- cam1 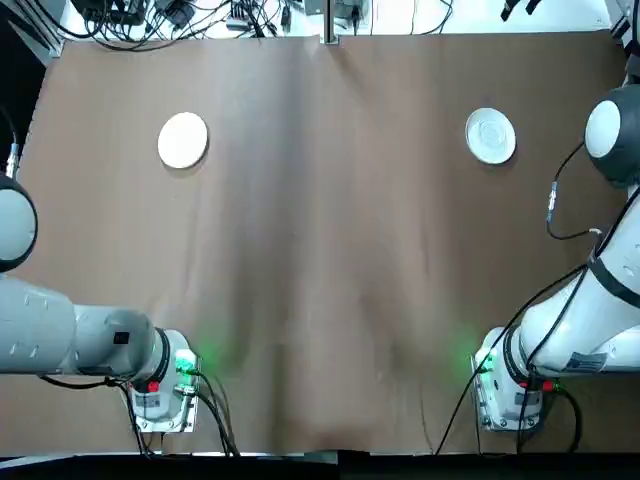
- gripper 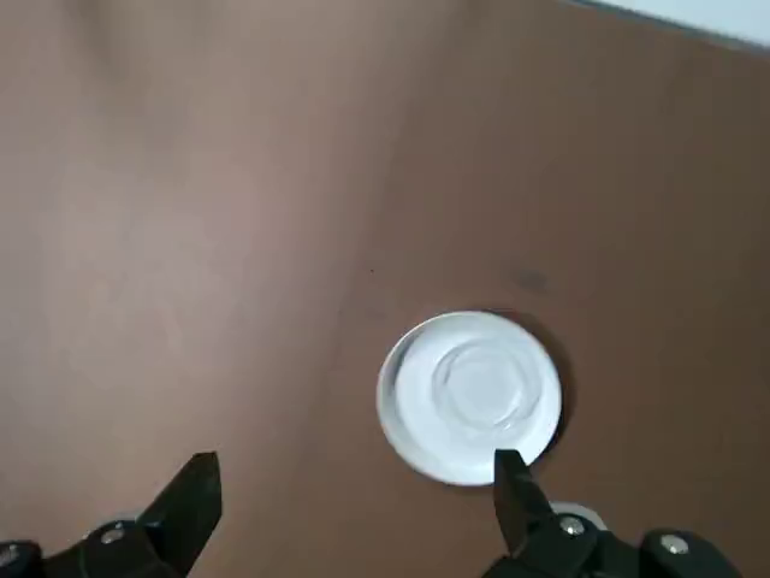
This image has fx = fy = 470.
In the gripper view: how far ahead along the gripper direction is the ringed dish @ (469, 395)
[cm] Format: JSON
{"answer_cm": 33}
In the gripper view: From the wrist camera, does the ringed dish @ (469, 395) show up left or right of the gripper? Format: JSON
{"answer": "right"}
